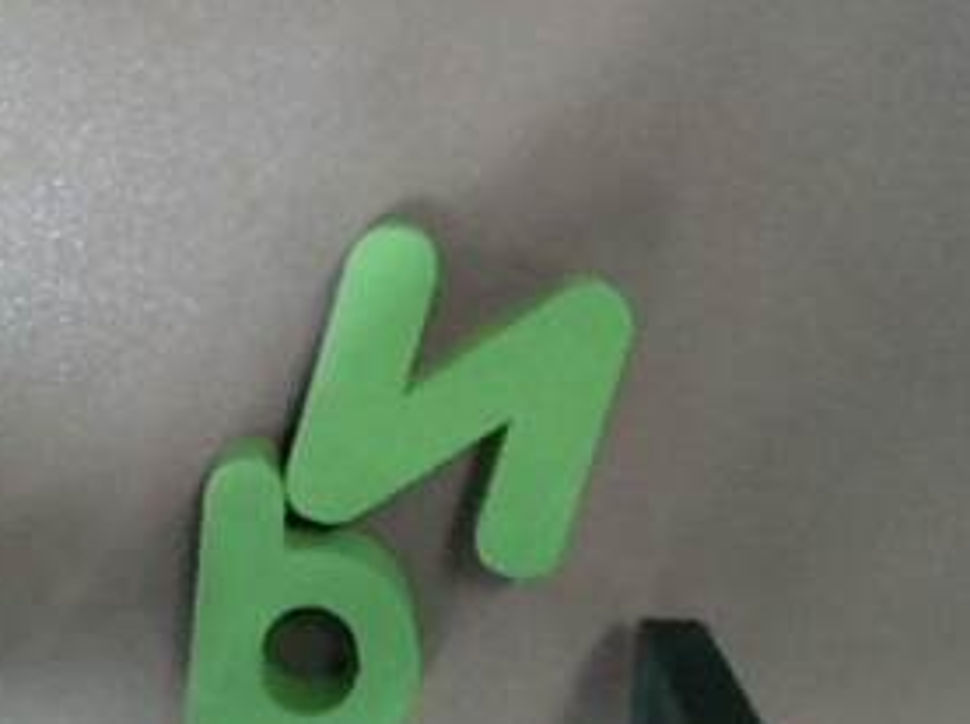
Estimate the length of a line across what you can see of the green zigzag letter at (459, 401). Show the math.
Real size ~ 3.0 cm
Edges: (320, 359), (595, 442)
Apparent size = sqrt((595 - 320)**2 + (442 - 359)**2) = 287 px
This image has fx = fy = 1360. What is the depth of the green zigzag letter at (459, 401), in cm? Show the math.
Distance from the camera = focal length * real size / apparent size = 1360 * 3.0 / 287 = 14.2 cm
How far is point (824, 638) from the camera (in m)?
0.148
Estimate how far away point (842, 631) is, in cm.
14.8
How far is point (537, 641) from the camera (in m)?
0.149
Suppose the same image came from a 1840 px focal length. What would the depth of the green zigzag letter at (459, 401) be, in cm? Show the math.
Distance from the camera = focal length * real size / apparent size = 1840 * 3.0 / 287 = 19.2 cm
